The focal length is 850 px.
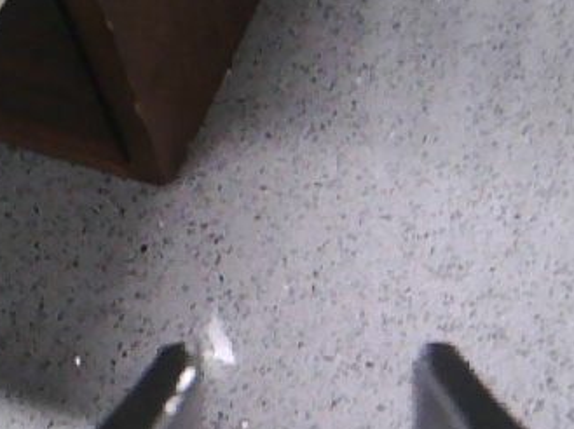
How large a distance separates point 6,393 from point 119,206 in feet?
0.25

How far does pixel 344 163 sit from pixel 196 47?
0.229ft

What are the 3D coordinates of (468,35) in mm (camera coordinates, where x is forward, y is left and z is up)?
(346, -75, 74)

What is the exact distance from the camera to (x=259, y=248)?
0.31 m

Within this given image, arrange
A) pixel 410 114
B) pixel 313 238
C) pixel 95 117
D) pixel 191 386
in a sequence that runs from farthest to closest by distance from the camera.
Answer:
1. pixel 410 114
2. pixel 313 238
3. pixel 95 117
4. pixel 191 386

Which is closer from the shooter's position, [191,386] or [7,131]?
[191,386]

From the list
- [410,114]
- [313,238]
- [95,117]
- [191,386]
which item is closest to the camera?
[191,386]

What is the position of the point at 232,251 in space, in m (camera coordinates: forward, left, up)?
(0.308, 0.019, -0.013)

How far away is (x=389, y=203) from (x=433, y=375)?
0.684 feet

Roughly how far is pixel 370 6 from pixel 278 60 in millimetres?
48

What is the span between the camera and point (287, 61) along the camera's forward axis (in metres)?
0.34

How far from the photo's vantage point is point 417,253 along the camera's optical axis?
30.2 cm

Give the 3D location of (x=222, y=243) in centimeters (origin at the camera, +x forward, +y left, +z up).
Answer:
(31.0, 2.3, -1.0)

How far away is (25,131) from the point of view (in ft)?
1.04

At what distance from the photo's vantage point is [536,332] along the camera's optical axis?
11.24 inches

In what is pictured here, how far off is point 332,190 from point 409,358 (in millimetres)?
69

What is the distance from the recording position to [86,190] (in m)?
0.32

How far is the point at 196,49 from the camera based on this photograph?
30.4 cm

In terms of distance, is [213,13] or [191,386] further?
[213,13]

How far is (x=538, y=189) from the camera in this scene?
1.018 ft

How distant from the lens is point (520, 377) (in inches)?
11.00

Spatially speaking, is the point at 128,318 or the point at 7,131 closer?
the point at 128,318

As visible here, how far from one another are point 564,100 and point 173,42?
0.500 ft
